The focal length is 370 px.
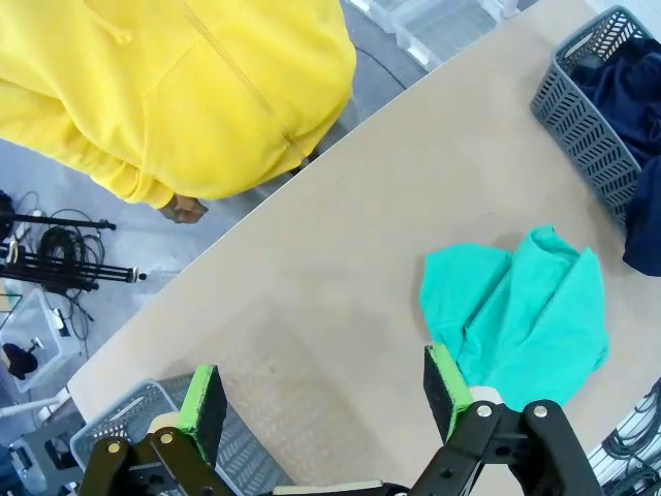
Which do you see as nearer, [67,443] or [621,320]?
[621,320]

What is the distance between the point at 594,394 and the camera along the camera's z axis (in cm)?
40.9

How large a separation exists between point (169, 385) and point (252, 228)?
23.5cm

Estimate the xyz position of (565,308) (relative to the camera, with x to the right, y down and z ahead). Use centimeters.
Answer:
(23.8, 5.7, 32.0)

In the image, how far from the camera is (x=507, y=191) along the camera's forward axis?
1.502 ft

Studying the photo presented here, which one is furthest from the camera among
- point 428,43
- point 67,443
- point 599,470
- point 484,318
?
point 67,443

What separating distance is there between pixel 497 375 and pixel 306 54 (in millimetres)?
446

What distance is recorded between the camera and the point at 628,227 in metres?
0.366

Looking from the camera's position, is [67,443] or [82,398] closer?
[82,398]

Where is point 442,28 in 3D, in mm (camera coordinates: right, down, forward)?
(495, -968, 1369)

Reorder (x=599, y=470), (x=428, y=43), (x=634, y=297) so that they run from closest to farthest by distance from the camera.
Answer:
(x=634, y=297) → (x=599, y=470) → (x=428, y=43)

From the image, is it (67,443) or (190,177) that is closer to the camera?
(190,177)

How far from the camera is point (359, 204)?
487 millimetres

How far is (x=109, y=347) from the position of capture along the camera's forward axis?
52.5cm

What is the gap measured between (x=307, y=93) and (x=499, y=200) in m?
0.302

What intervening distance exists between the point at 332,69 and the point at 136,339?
0.500 meters

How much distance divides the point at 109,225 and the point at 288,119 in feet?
4.478

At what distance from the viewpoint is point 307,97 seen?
50.0cm

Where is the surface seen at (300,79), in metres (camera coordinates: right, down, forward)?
(-0.038, -0.232, 0.465)

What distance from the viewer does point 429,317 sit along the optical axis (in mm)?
398

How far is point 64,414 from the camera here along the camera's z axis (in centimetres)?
152.3

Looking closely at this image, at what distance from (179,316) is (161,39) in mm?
372

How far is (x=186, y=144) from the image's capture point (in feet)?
1.454
